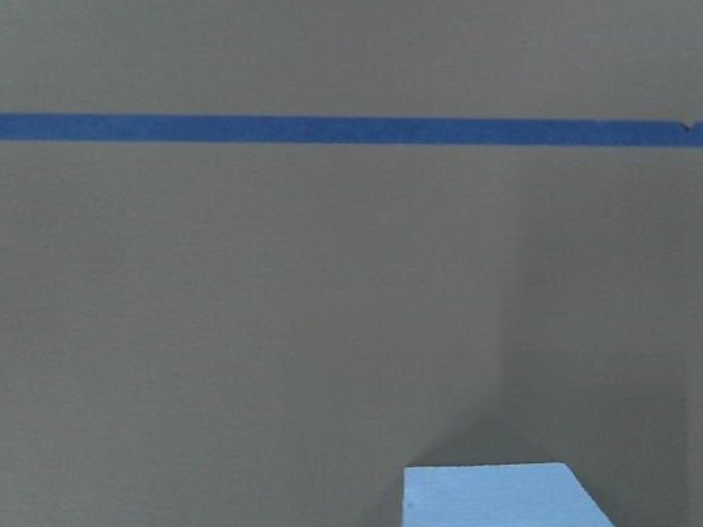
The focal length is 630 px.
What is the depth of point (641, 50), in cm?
23.8
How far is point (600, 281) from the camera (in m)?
0.235
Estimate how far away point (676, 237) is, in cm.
23.7
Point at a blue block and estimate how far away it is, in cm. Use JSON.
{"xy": [485, 522], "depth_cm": 18.1}
